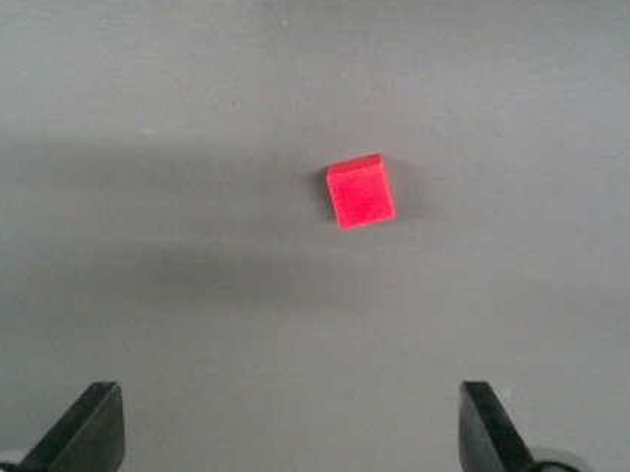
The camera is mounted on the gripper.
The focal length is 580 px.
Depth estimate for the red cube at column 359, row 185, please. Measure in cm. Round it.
Around 36cm.
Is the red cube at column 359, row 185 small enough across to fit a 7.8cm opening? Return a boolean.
true
